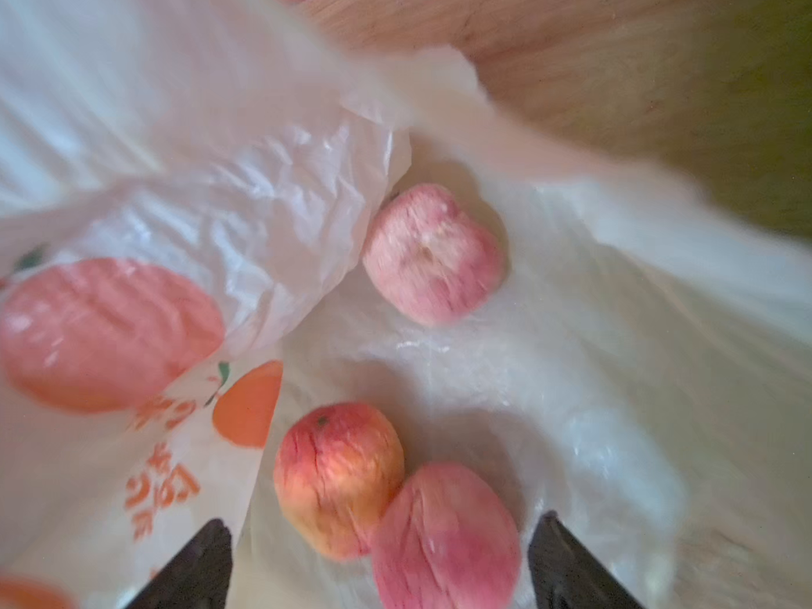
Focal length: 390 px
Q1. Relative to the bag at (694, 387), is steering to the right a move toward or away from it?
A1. Toward.

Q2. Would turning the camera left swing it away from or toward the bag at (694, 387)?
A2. Away from.

